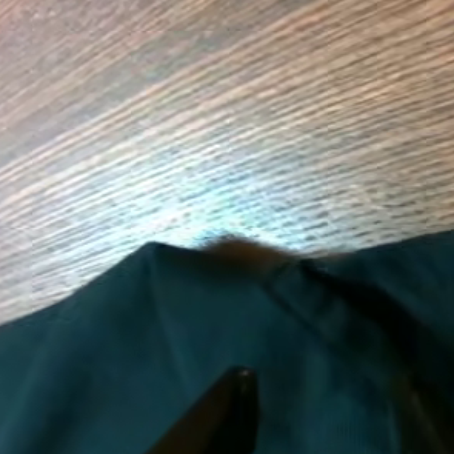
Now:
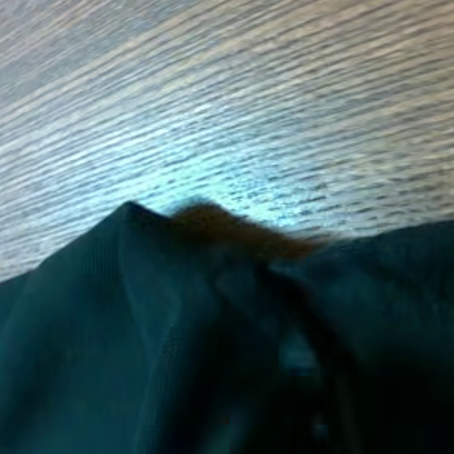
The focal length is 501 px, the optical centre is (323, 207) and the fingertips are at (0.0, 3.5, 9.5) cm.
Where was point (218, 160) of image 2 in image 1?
[229, 194]
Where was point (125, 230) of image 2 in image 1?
[155, 262]
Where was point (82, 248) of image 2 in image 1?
[111, 281]
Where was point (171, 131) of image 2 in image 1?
[185, 170]
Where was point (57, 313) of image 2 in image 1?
[86, 339]
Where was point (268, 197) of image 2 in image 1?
[276, 226]
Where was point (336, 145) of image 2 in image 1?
[334, 177]
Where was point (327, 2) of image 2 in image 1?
[321, 53]
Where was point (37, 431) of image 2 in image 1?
[69, 451]
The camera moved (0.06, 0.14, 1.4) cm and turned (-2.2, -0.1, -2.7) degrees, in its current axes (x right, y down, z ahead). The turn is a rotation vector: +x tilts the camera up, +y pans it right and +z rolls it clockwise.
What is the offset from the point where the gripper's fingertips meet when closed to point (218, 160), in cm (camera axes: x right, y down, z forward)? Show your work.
Same point in image 1: (229, 194)
Lens distortion: small
Corrected for the turn = (229, 194) rotated by (2.2, 0.1, 2.7) degrees = (231, 170)
Disparity in x = 231 - 218 = 13 px
Pixels from centre = 231 - 323 = -92 px
Depth = (focal length · move right - pixels from centre · move ahead) / disparity = (501 · 0.06 - (-92) · 1.4) / 13 = (30.06 - (-128.8)) / 13 = 158.86 / 13 = 12.2 cm
Right of the camera = (x - centre x) · depth / focal length = (218 - 323) · 12.2 / 501 = -2.6 cm
Down from the camera = (y - centre y) · depth / focal length = (160 - 207) · 12.2 / 501 = -1.1 cm
Offset = (right, down, depth) - fingertips = (-2.6, -1.1, 12.2) - (0.0, 3.5, 9.5) = (-2.6, -4.6, 2.7) cm
Would the fingertips close on that exact spot? no
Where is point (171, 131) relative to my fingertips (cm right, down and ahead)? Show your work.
Same point in image 1: (185, 170)
Lens distortion: small
Corrected for the turn = (185, 170) rotated by (2.2, 0.1, 2.7) degrees = (188, 144)
Disparity in x = 188 - 171 = 17 px
Pixels from centre = 188 - 323 = -135 px
Depth = (focal length · move right - pixels from centre · move ahead) / disparity = (501 · 0.06 - (-135) · 1.4) / 17 = (30.06 - (-189)) / 17 = 219.06 / 17 = 12.9 cm
Right of the camera = (x - centre x) · depth / focal length = (171 - 323) · 12.9 / 501 = -3.9 cm
Down from the camera = (y - centre y) · depth / focal length = (131 - 207) · 12.9 / 501 = -2.0 cm
Offset = (right, down, depth) - fingertips = (-3.9, -2.0, 12.9) - (0.0, 3.5, 9.5) = (-3.9, -5.5, 3.4) cm
Would the fingertips close on that exact spot? no
